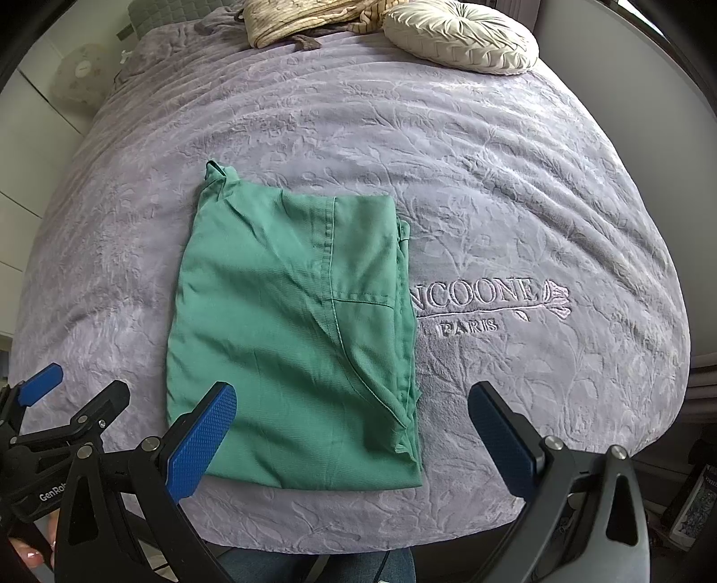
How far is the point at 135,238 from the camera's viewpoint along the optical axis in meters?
0.36

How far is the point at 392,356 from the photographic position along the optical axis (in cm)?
24.0

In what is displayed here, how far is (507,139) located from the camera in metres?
0.34

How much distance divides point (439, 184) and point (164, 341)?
1.402ft

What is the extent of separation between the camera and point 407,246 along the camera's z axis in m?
0.32

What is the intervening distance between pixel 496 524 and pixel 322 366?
266 millimetres

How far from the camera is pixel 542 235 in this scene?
11.78 inches

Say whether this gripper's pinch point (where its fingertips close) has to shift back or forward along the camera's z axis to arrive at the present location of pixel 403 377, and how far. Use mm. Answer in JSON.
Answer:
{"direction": "forward", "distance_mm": 119}

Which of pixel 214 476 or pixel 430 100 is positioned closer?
pixel 214 476

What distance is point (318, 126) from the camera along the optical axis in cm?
37.3

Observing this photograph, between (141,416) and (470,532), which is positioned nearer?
(470,532)

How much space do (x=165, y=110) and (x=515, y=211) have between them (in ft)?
2.64

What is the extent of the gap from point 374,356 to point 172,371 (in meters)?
0.22

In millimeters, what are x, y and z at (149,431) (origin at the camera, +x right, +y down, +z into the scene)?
(-288, 174, 284)

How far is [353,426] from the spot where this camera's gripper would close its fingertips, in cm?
11.7

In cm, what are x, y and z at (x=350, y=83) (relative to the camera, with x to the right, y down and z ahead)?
(-0.6, -41.5, 39.3)

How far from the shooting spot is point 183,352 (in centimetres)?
25.9

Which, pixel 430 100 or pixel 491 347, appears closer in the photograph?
pixel 491 347

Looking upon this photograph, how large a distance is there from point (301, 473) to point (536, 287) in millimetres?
326

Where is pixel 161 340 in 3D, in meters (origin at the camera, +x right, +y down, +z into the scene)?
(-0.267, 0.046, 0.318)

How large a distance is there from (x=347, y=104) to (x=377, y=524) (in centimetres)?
58.8

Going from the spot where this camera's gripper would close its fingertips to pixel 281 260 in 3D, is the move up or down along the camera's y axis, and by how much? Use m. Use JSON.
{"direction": "up", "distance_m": 0.086}

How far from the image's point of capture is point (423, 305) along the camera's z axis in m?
0.30

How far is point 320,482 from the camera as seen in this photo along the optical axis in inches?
8.43

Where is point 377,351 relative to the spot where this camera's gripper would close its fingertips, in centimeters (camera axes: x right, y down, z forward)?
(2.0, 0.2, 11.1)
